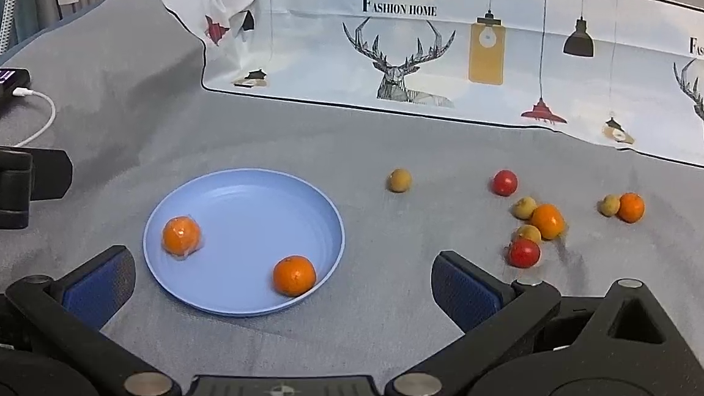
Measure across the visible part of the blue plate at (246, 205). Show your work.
Real size: about 19.8 cm
Edge pixels: (142, 243), (344, 243)
Size in the image = 344 - 142 = 202 px
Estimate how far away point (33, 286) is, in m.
0.085
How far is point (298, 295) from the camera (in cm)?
39.3
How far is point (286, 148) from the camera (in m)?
0.599
